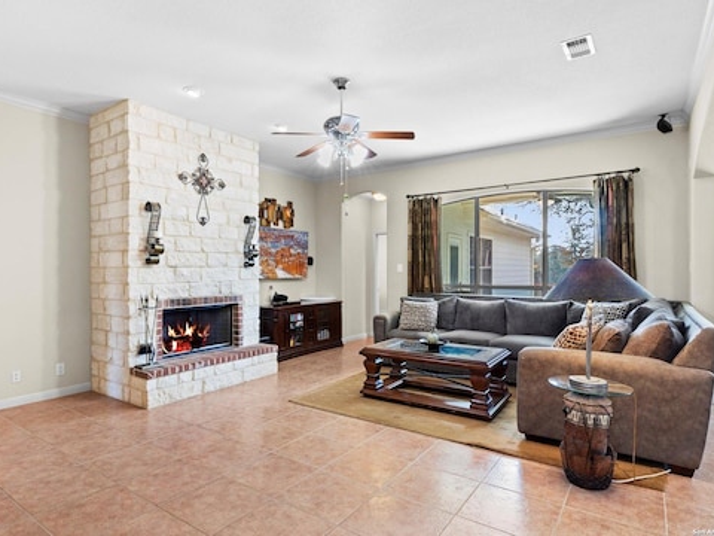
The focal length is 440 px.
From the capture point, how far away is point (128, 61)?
10.9 feet

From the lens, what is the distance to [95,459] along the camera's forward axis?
9.27 feet

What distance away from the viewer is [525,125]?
16.8 feet

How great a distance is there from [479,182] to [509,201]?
1.56ft

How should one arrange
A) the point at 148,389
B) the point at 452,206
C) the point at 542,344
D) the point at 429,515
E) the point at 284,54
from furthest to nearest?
the point at 452,206
the point at 542,344
the point at 148,389
the point at 284,54
the point at 429,515

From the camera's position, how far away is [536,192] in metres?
5.91

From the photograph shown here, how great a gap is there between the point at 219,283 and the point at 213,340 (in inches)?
26.3

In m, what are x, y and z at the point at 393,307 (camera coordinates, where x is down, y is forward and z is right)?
(0.60, 6.75, 0.53)

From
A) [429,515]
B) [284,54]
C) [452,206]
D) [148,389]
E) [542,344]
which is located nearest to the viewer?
[429,515]

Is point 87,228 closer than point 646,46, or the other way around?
point 646,46

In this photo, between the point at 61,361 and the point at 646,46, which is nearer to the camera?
the point at 646,46

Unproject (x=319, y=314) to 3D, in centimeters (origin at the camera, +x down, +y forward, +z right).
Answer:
(73, 681, -61)

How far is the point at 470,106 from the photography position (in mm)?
4467

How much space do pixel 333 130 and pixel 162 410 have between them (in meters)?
2.92

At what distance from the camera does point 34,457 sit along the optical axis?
283 cm

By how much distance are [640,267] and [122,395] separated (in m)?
5.71

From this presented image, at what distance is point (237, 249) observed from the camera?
519cm

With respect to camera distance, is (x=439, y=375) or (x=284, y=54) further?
(x=439, y=375)

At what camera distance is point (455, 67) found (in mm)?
3603

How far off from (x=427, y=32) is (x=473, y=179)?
3419mm

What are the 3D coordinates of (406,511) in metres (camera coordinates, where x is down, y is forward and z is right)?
(1.28, 2.33, 0.25)

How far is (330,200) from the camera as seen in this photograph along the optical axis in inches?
299

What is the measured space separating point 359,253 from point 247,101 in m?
4.33
